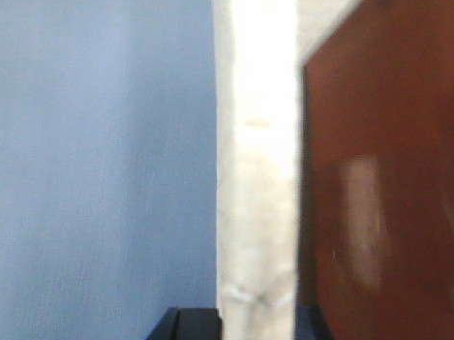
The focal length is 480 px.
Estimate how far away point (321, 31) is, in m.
0.251
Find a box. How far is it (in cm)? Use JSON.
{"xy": [256, 184], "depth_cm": 8.4}
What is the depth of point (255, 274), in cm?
8.4
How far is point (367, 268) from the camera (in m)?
0.183
